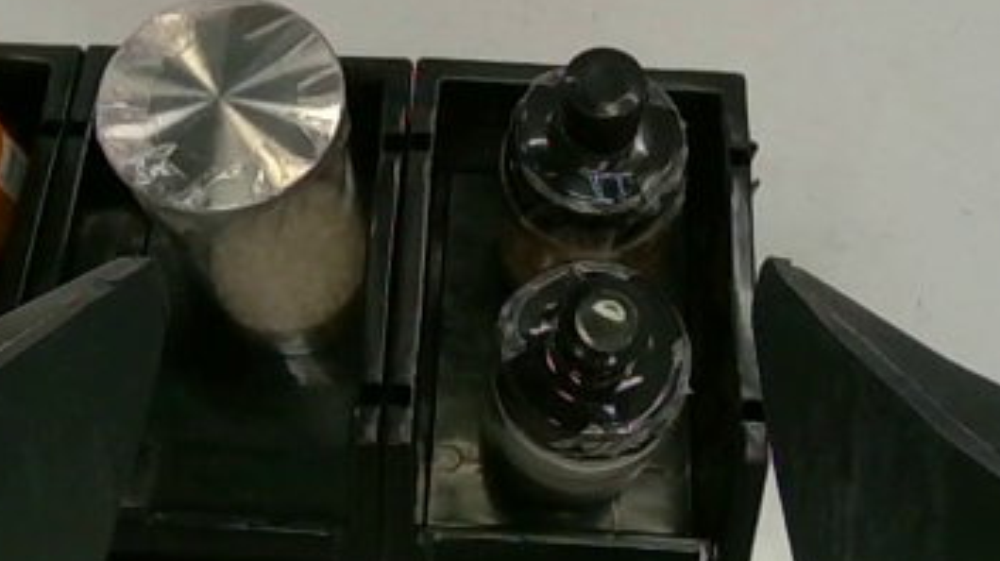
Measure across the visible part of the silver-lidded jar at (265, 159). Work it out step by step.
Actual size ≈ 6.1 cm
Edges: (172, 232), (347, 96)
Size in pixels = √((347 - 172)² + (232 - 96)²) = 222 px
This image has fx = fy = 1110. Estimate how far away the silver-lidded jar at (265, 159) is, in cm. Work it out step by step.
Distance = focal length × actual size / size in pixels = 1110 × 6.1 / 222 = 30.5 cm
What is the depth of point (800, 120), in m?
0.482
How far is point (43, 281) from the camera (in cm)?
36.6
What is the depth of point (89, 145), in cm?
38.7
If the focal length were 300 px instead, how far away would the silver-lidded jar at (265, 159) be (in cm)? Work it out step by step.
Distance = focal length × actual size / size in pixels = 300 × 6.1 / 222 = 8.2 cm
